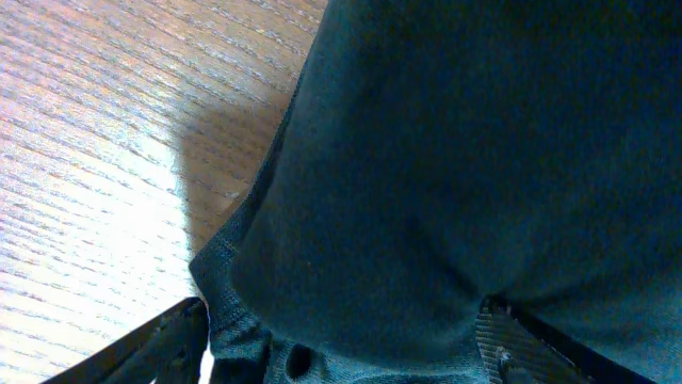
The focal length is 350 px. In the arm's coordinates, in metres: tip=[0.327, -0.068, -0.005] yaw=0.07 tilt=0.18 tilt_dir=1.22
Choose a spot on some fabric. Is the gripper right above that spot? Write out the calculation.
Fabric: pixel (470, 179)
Going straight down, the gripper lands at: (340, 315)
Offset right in the image ~ 0.032 m
Offset up in the image ~ 0.039 m
Image right, in the arm's axes = (cos(yaw), sin(yaw)) = (cos(0.07), sin(0.07)) = (0.998, 0.070)
Image up, in the arm's axes = (-sin(yaw), cos(yaw)) = (-0.070, 0.998)
Move = offset right * image right + offset up * image up = 0.032 * (0.998, 0.070) + 0.039 * (-0.070, 0.998) = (0.029, 0.041) m
Goal = tip + move = (0.327, -0.068) + (0.029, 0.041) = (0.356, -0.027) m
Distance to move = sqrt(0.029**2 + 0.041**2) = 0.050 m
Lined up (within 0.02 m)? 0.050 >= 0.02, so no
